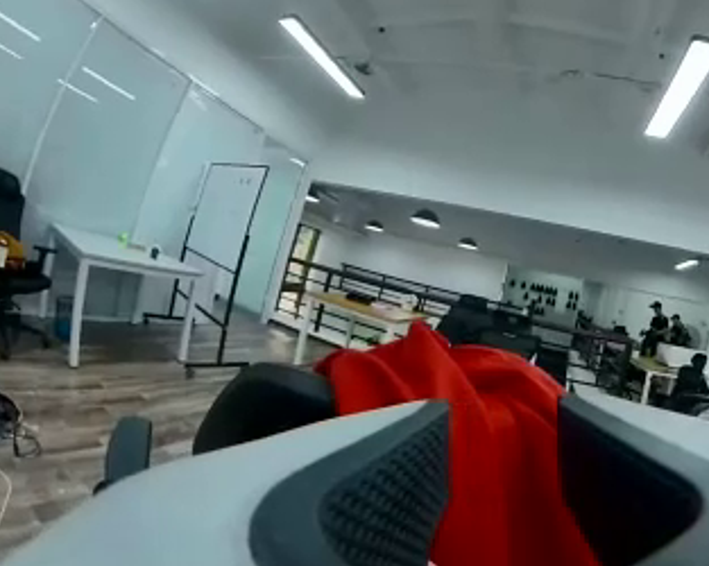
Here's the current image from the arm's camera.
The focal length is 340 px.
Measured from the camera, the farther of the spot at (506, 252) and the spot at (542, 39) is the spot at (506, 252).
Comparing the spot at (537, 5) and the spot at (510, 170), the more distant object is the spot at (510, 170).
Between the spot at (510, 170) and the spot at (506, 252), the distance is 129 centimetres.
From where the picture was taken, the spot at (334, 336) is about 501 centimetres away.
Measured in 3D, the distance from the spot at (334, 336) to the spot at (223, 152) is 270 centimetres.
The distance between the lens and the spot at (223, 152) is 397 centimetres.
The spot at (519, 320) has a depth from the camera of 261 centimetres.
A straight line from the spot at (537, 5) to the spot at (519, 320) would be 294 centimetres long.
